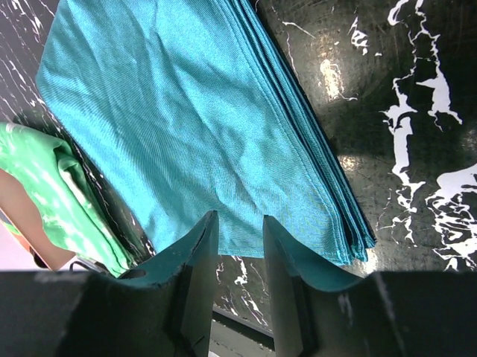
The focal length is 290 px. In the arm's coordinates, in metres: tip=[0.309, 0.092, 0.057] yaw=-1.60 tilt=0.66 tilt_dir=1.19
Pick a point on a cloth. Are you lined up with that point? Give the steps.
Cloth: at (176, 93)
Where the gripper would land if lowered vertically: (283, 175)
Offset right in the image ≈ -0.085 m
Offset up in the image ≈ 0.034 m
Image right, in the arm's axes = (cos(yaw), sin(yaw)) = (cos(-1.60), sin(-1.60)) = (-0.029, -1.000)
Image up, in the arm's axes = (-sin(yaw), cos(yaw)) = (1.000, -0.029)
Move = offset right * image right + offset up * image up = -0.085 * (-0.029, -1.000) + 0.034 * (1.000, -0.029) = (0.036, 0.084) m
Goal = tip + move = (0.309, 0.092) + (0.036, 0.084) = (0.345, 0.176) m
Distance to move = sqrt(0.036^2 + 0.084^2) = 0.091 m
Lined up (within 0.02 m)? 0.091 >= 0.02, so no
